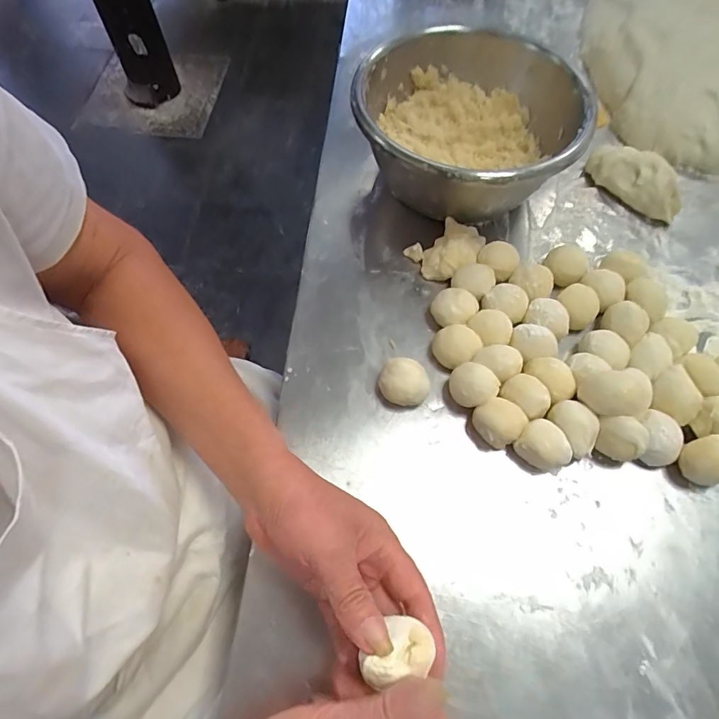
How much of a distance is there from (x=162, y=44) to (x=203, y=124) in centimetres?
31.8

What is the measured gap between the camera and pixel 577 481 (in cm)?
39.2

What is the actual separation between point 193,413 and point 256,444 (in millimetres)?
61

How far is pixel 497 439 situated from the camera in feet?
1.271

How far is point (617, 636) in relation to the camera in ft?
1.100

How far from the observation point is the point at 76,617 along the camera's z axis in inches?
10.45

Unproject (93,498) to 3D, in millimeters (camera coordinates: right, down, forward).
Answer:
(-152, 80, 259)

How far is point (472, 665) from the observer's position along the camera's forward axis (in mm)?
337

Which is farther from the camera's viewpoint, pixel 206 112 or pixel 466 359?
pixel 206 112

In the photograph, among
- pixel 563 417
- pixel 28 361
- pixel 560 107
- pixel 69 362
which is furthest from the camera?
pixel 560 107

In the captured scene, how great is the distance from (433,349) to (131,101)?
2.007 meters

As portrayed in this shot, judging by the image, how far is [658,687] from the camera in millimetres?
320

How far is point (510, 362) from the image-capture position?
39.4 cm

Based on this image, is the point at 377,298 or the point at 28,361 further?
the point at 377,298

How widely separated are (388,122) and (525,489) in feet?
1.475

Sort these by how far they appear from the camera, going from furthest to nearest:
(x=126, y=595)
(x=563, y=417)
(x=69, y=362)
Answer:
(x=563, y=417), (x=126, y=595), (x=69, y=362)

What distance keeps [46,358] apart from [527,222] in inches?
18.98

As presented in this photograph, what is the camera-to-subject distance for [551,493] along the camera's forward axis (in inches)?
15.27

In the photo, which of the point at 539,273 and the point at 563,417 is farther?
the point at 539,273

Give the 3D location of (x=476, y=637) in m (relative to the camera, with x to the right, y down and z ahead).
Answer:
(0.090, 0.212, 0.346)

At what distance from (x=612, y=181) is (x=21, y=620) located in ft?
2.068

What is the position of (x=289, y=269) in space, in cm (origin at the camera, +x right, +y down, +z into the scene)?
(-26.7, -34.6, 173.0)

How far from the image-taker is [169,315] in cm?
35.4
